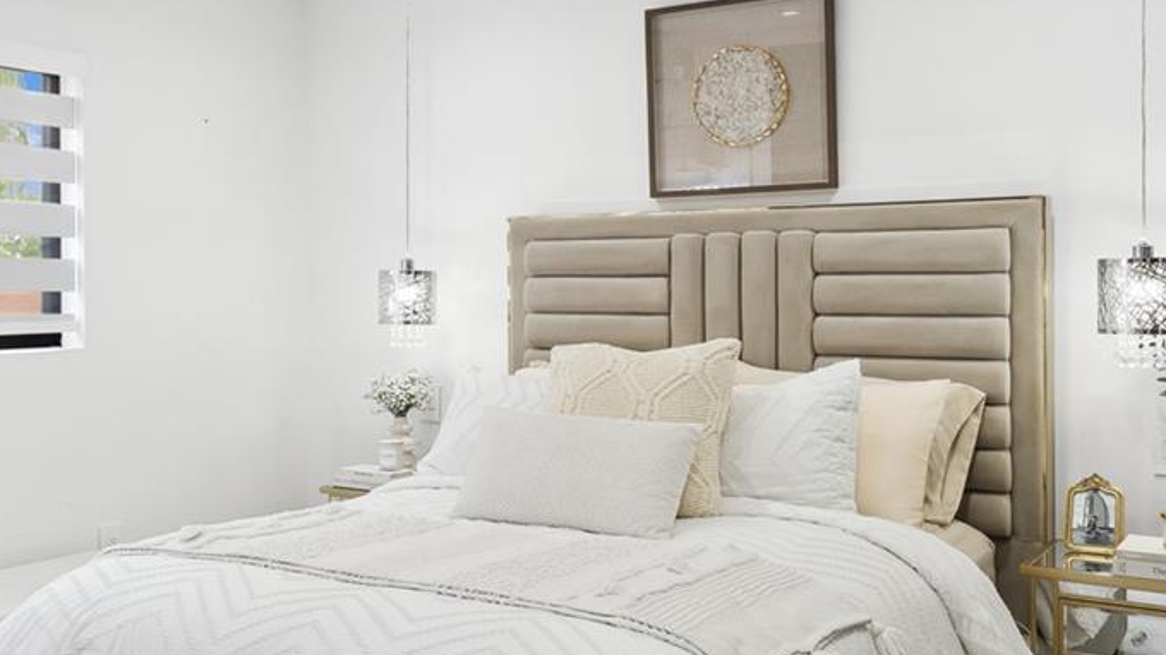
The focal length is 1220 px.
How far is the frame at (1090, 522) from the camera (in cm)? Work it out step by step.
Edges: (1094, 474), (1094, 557)
True size ≈ 21.2 cm
Size in pixels = 557 - 474 = 83 px
Distance = focal length * true size / size in pixels = 1220 * 21.2 / 83 = 311.6 cm
